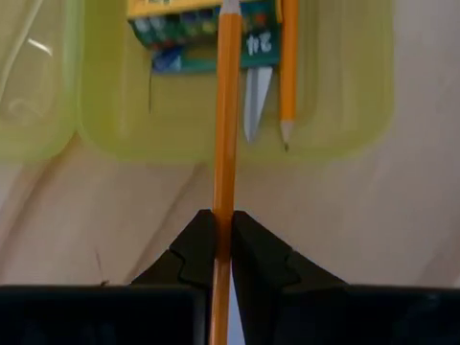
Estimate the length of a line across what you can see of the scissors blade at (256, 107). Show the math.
Physical size: about 3.9 cm
Edges: (253, 140), (260, 67)
Size in pixels = sqrt((260 - 253)^2 + (140 - 67)^2) = 73 px
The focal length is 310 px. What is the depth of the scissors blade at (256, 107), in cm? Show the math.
Distance = focal length * physical size / size in pixels = 310 * 3.9 / 73 = 16.6 cm
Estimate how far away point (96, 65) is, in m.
0.172
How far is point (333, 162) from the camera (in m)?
0.157
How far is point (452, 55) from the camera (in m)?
0.151
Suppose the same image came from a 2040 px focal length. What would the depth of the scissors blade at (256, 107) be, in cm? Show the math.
Distance = focal length * physical size / size in pixels = 2040 * 3.9 / 73 = 109.0 cm
